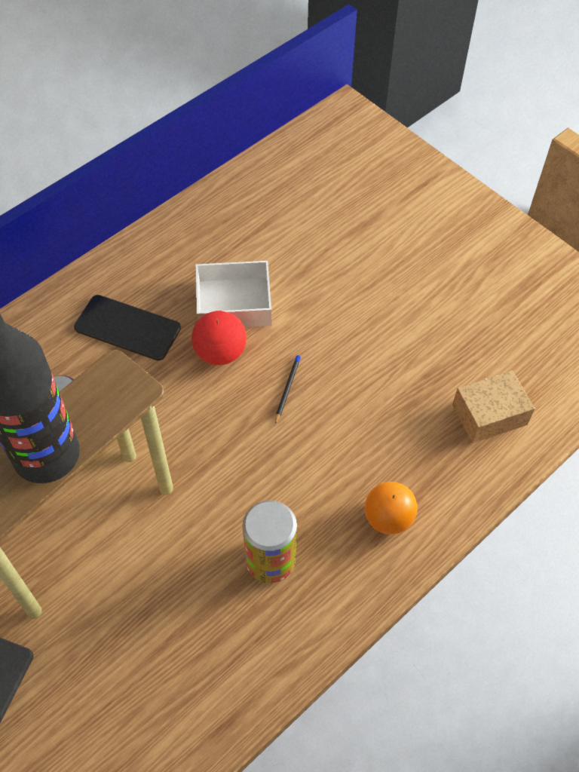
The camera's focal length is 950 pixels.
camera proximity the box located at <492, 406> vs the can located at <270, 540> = the can
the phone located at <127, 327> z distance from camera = 1.4 meters
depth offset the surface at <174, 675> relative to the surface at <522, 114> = -1.6 meters
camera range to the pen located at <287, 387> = 1.4 meters
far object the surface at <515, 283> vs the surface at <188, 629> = the surface at <515, 283>
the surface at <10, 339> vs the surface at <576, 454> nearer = the surface at <10, 339>
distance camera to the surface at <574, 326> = 1.4 meters
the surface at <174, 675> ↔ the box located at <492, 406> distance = 0.6 meters
